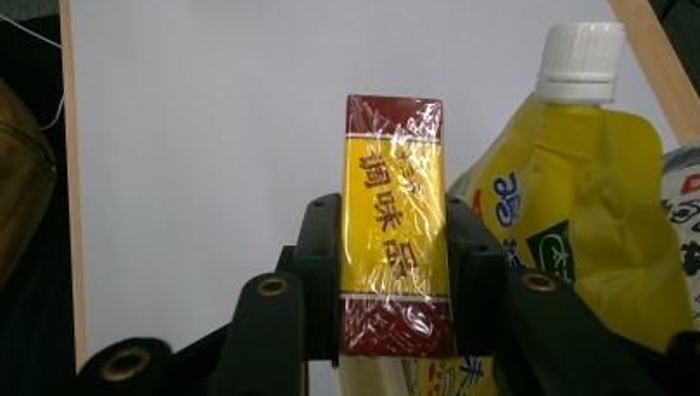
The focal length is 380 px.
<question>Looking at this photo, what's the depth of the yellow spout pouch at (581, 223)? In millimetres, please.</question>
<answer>It's about 105 mm away.</answer>
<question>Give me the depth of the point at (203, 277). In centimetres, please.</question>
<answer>I'd say 26.6 cm.</answer>
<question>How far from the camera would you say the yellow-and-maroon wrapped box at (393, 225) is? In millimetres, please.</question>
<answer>92 mm, roughly.</answer>
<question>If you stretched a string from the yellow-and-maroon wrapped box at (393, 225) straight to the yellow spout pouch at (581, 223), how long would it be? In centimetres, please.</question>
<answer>It comes to 5.6 cm.</answer>
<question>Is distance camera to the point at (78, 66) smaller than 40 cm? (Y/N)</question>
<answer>Y</answer>
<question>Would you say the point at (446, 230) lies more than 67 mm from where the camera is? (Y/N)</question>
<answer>Y</answer>
